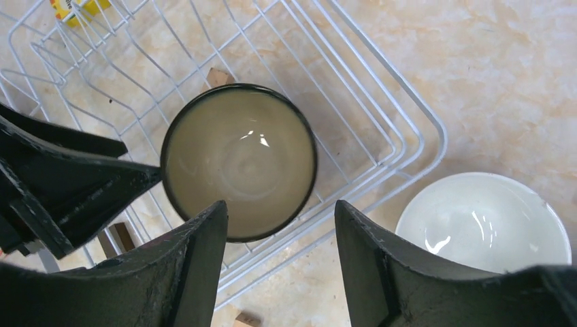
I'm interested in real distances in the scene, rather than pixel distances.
Query: What's the straight distance from the point at <437, 216> over to the point at <512, 57>?
Result: 163 mm
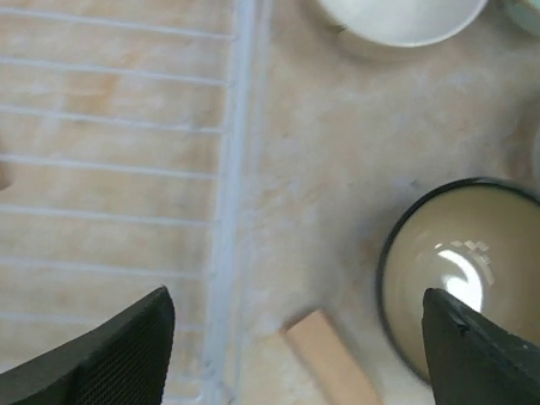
Query: What's the straight distance from the point at <245, 190> over to the point at <477, 115>?
Result: 171 mm
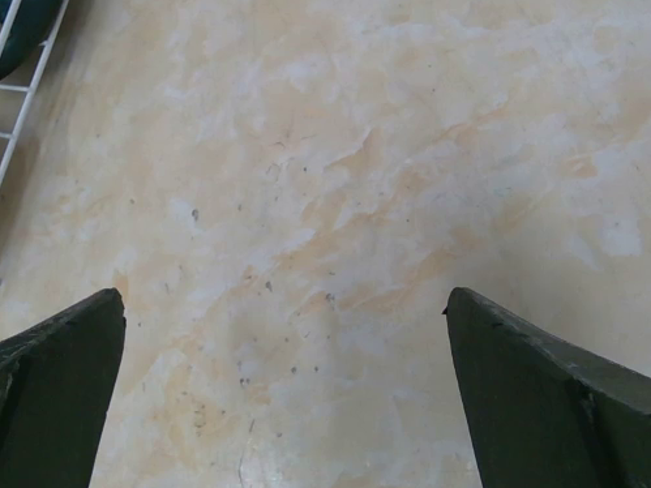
Query: What's the straight distance from the point at <634, 393> over to the point at <592, 422>?
Result: 9 mm
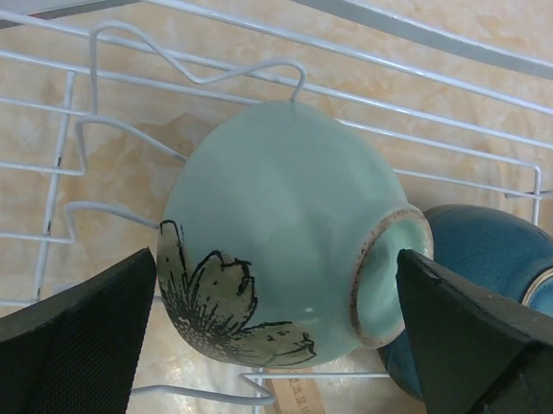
Query: What's the straight distance from the point at <538, 21> over to the point at <220, 151>?
Result: 320 mm
